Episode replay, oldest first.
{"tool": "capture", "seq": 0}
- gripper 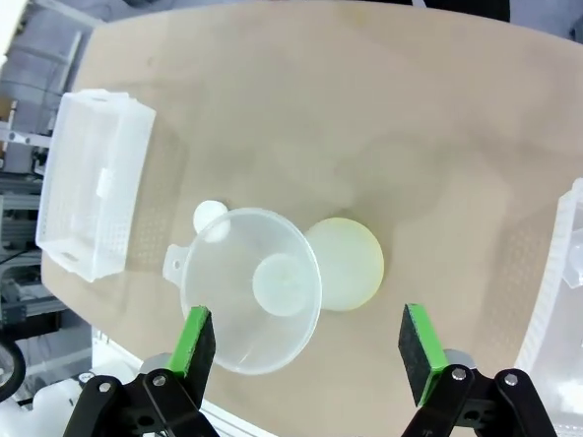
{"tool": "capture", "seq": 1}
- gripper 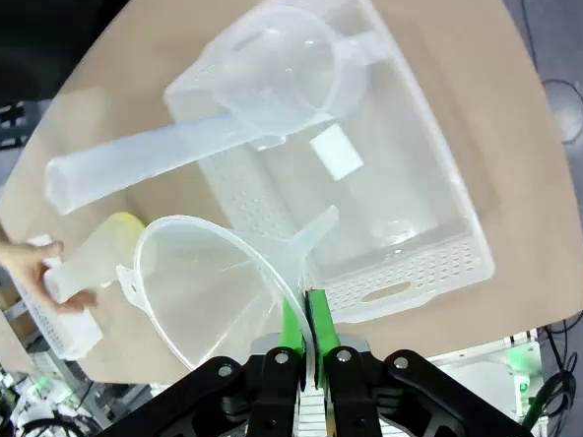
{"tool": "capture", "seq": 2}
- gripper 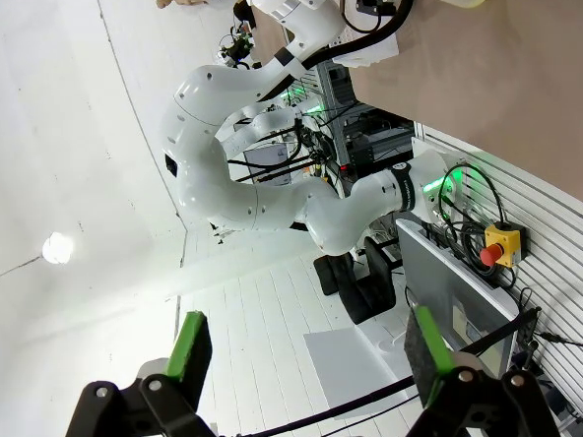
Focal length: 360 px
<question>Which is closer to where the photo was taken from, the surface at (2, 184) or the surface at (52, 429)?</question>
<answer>surface at (52, 429)</answer>
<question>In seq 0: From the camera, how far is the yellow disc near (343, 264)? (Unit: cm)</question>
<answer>39.2</answer>
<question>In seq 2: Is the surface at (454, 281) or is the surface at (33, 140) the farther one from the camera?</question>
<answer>surface at (33, 140)</answer>
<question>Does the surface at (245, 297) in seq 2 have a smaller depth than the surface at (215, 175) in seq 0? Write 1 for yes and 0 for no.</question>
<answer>0</answer>
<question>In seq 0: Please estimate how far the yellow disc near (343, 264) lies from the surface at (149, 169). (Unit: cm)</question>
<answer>33.8</answer>
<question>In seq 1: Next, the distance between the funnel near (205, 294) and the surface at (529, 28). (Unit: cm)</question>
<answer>124.3</answer>
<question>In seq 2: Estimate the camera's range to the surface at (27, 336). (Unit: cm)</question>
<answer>347.1</answer>
